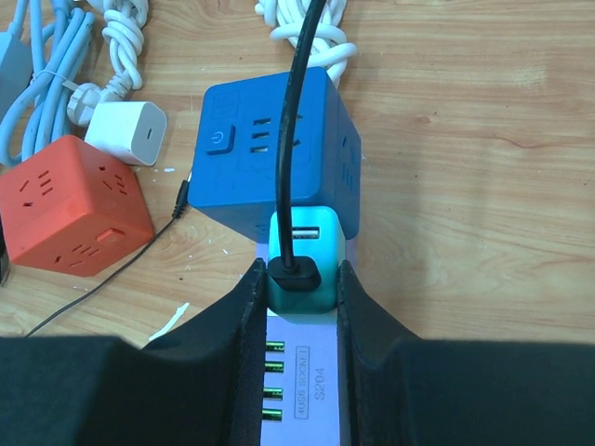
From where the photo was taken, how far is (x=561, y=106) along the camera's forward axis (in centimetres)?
21.7

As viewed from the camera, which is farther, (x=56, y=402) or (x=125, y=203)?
(x=125, y=203)

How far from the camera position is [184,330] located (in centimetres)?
8.8

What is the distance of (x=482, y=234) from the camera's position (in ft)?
0.696

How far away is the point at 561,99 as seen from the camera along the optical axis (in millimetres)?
218

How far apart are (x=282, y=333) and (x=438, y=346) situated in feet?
0.569

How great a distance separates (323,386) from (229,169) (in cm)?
10.8

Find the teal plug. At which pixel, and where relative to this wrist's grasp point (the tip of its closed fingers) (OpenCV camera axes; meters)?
[303,240], offset (-0.001, -0.013, -0.006)

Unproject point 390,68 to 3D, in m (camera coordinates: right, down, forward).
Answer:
(0.061, -0.102, 0.258)

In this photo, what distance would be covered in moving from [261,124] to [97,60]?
258 mm

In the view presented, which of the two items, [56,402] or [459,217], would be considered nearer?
[56,402]

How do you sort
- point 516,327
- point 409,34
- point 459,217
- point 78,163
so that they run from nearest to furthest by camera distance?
point 516,327, point 459,217, point 78,163, point 409,34

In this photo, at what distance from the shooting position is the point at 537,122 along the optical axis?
0.219 metres

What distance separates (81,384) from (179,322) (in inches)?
9.08

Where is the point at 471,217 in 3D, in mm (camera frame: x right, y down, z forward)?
(97, -3, 216)

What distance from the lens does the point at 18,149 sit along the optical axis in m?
0.345

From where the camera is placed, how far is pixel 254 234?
0.196 m

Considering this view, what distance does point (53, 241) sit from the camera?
0.233 m
